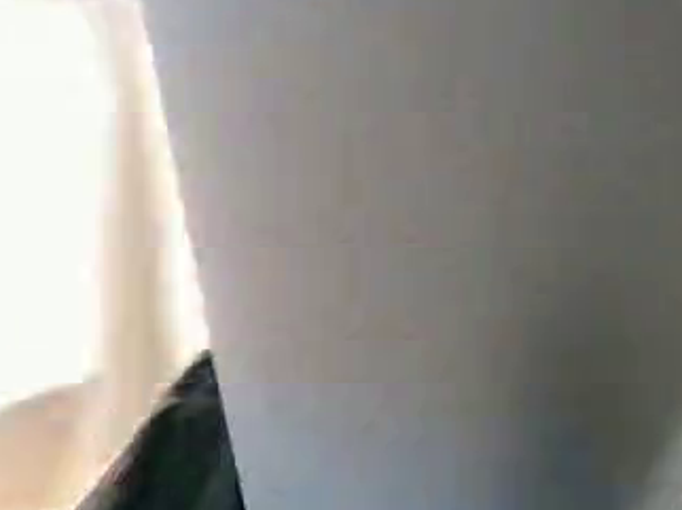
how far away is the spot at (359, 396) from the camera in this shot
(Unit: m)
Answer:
0.053 m.
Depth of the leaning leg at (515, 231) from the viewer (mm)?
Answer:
45 mm.
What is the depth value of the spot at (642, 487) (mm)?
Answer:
59 mm.
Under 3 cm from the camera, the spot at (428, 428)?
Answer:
No.
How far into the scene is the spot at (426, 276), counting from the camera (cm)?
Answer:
4.8 cm.
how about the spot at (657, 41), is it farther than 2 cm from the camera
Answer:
Yes.
